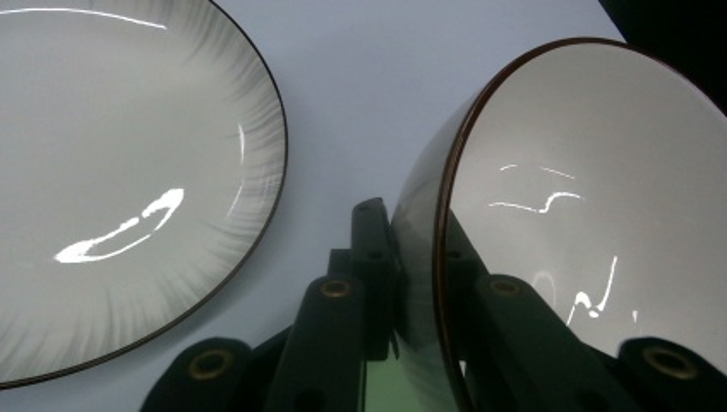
Out of pixel [491, 368] and pixel [72, 139], closest to the camera is pixel [491, 368].
Between pixel [180, 50] and pixel [88, 213], the distance is 8.6 cm.
From where the picture was taken, pixel [480, 201] is about 12.9 cm away.
In camera coordinates, pixel [88, 213] has a depth of 15.3 cm.
Pixel [81, 263] has a depth from the camera of 14.7 cm.
Between pixel [654, 114] and pixel [180, 50], the one that lies farther from the camera is pixel [180, 50].
